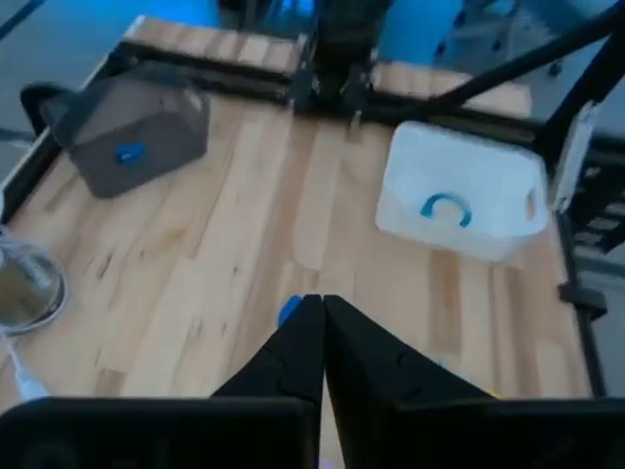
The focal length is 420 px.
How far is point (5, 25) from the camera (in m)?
2.22
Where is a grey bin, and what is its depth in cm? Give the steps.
Location: (128, 125)
Edges: (69, 154), (202, 93)
Size in the image = sqrt((202 - 69)^2 + (154 - 93)^2) = 146 px
True size ≈ 20.8 cm
Depth = focal length * true size / size in the image = 420 * 20.8 / 146 = 59.8 cm
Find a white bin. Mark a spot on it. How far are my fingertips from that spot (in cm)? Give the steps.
Where the fingertips would meet: pixel (324, 312), depth ≈ 11.0 cm
White bin: pixel (462, 190), depth ≈ 59.6 cm
Forward = object depth - fingertip depth = 59.6 - 11.0 = 48.6 cm
Right of the fingertips ≈ 24.2 cm
Down from the fingertips ≈ -8.7 cm
Straight-line distance = sqrt(forward^2 + right^2 + down^2) = sqrt(48.6^2 + 24.2^2 + (-8.7)^2) = 55.0 cm
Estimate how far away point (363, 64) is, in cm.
65.1
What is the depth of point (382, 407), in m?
0.06
